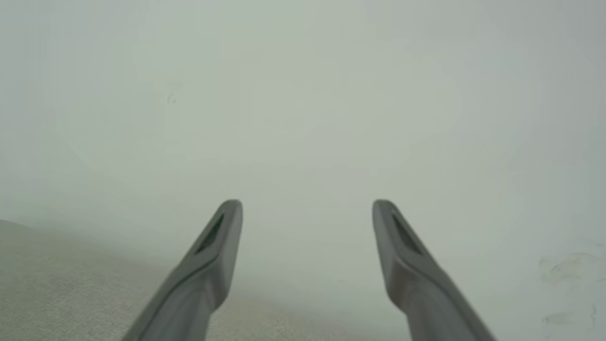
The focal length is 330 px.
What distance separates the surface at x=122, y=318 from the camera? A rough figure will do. Looks like 37cm.
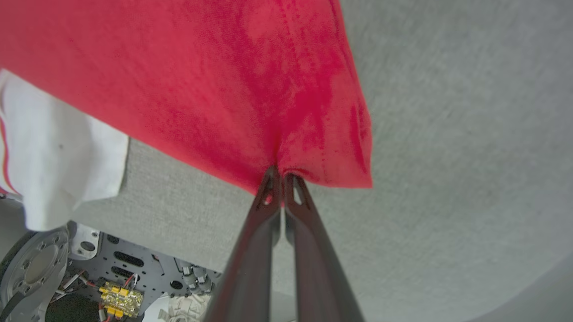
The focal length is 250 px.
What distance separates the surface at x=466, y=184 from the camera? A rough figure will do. Looks like 14cm.
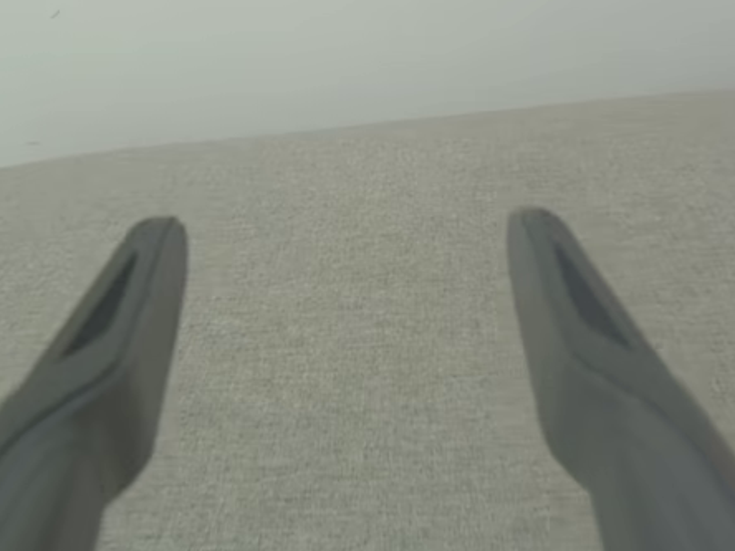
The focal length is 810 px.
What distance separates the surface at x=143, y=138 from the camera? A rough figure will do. Looks like 69cm.
